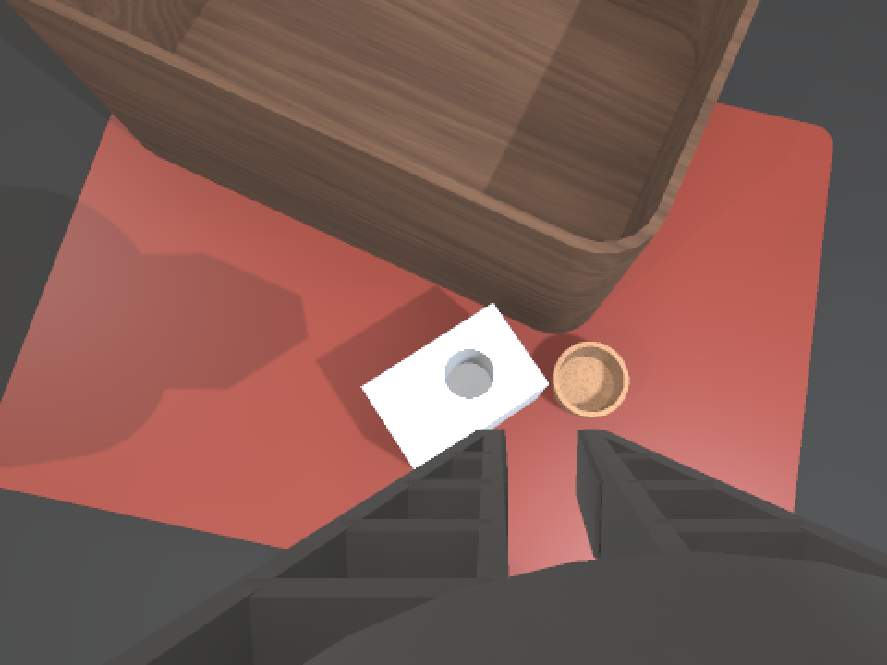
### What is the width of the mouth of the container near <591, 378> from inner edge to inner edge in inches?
1.1

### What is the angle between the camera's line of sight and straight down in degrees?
13

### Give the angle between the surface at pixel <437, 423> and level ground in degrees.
0

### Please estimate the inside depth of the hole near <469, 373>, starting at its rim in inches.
1.2

